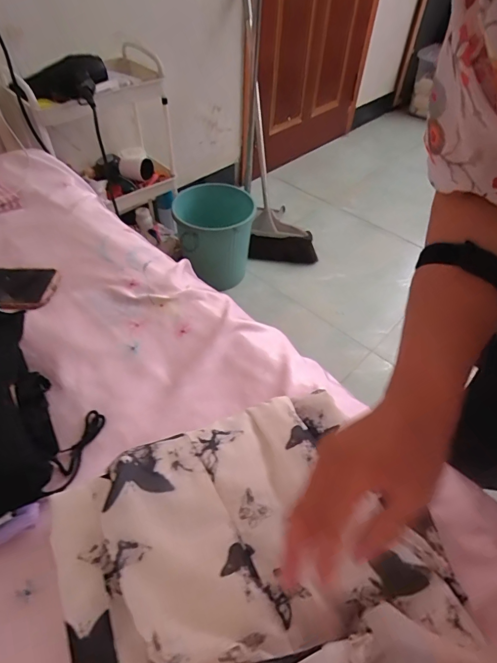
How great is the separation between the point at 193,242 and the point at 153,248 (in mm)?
508

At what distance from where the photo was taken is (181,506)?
1.167 feet

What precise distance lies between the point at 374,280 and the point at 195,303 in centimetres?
111.5

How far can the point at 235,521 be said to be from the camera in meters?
0.358

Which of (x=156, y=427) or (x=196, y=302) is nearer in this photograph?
(x=156, y=427)

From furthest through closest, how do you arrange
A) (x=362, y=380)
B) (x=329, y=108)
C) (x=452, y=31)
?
(x=329, y=108), (x=362, y=380), (x=452, y=31)

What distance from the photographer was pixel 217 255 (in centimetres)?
129.4

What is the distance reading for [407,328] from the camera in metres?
0.327

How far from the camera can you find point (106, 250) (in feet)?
2.248

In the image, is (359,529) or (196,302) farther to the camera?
(196,302)

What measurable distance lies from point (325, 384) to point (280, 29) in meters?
1.834

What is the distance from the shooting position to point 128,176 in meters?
1.321

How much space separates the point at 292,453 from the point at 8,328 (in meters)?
0.344

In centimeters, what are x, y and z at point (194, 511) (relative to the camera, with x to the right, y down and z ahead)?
(-4.8, 16.0, 35.5)

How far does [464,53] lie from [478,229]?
12.3 cm

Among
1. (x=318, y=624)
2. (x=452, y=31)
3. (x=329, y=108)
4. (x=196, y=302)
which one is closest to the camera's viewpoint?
(x=452, y=31)

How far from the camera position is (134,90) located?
1.028 metres

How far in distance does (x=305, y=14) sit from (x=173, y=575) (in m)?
2.215

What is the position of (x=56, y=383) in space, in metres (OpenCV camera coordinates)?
(-0.248, 0.067, 0.504)

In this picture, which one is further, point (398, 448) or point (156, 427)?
point (156, 427)

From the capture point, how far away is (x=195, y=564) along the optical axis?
0.330 metres

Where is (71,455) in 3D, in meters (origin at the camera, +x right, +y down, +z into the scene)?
(-0.203, 0.142, 0.451)

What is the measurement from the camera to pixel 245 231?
4.243 feet
